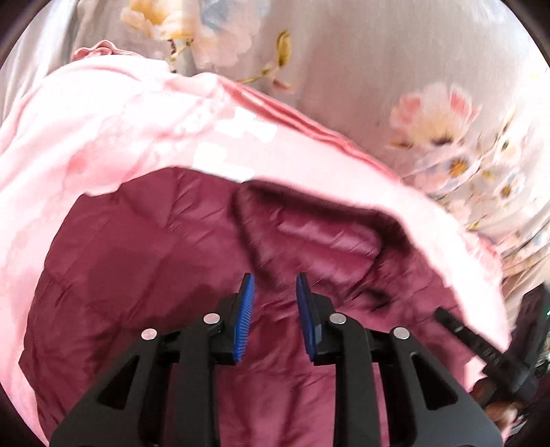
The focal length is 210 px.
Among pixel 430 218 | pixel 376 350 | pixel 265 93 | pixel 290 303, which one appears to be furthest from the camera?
pixel 430 218

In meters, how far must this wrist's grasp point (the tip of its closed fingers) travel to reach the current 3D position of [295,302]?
0.06

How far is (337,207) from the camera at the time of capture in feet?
0.75

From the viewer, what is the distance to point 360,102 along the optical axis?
31.7 centimetres

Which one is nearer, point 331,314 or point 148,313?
point 331,314

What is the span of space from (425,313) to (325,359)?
252 mm

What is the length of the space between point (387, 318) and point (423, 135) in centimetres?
35.4

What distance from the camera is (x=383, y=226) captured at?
0.26 metres

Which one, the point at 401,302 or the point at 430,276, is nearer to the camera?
the point at 401,302

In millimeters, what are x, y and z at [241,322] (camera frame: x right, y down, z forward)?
(-14, 41, 81)

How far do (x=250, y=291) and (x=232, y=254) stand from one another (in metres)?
0.08

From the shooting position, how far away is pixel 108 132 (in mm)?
173

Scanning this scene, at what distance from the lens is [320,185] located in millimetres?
315

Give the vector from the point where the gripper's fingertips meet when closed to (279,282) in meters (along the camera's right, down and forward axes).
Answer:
(0.005, 0.017, 0.048)

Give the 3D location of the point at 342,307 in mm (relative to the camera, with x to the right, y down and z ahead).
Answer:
(67, 84, 189)

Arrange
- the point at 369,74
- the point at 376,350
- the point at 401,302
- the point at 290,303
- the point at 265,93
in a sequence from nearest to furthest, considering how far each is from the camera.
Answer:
the point at 376,350 → the point at 290,303 → the point at 401,302 → the point at 369,74 → the point at 265,93

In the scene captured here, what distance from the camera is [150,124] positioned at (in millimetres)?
217

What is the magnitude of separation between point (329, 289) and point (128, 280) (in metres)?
0.18

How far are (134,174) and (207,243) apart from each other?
13.2 centimetres

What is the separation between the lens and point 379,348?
0.207 ft

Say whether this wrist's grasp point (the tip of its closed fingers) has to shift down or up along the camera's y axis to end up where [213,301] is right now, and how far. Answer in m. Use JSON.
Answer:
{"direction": "down", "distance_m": 0.023}

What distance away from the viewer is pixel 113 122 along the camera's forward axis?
0.18 meters

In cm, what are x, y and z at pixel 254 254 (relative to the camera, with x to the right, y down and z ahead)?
(-1.8, 2.8, 18.7)

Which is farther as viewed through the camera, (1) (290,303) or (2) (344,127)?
(2) (344,127)

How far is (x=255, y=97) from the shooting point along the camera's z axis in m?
0.35

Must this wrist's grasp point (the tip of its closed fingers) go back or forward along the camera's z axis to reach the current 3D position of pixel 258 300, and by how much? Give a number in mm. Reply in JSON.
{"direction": "forward", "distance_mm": 30}

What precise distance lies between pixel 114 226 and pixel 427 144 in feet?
1.70
